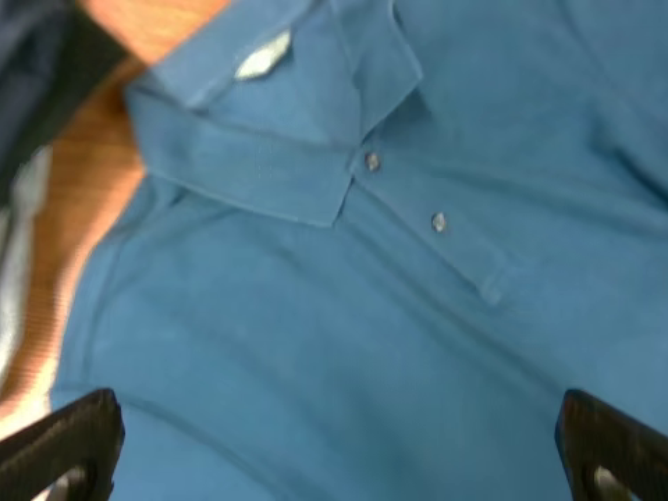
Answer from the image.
Of the two, the spot at pixel (532, 188) and the spot at pixel (210, 407), the farther is the spot at pixel (532, 188).
The spot at pixel (651, 231) and the spot at pixel (210, 407) sit about 34.6cm from each other.
The depth of the spot at pixel (201, 439) is 26.7cm.
The Euclidean distance from the spot at pixel (178, 350) to the spot at pixel (532, 188) measures 26.5cm.
Measured from the camera, the spot at pixel (546, 443) is 30.8cm away.
Measured from the camera, the spot at pixel (178, 350) is 27.0cm away.
As for the spot at pixel (320, 317) and the spot at pixel (651, 231), the farther away is the spot at pixel (651, 231).
